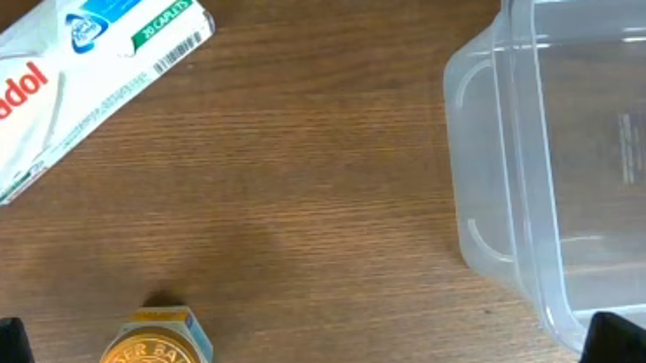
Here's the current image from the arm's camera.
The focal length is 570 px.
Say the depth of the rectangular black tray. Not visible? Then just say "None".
None
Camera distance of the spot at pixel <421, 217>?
About 27.7 centimeters from the camera.
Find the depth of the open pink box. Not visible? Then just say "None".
None
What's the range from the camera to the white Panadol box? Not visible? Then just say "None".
The depth is 22.6 centimeters.
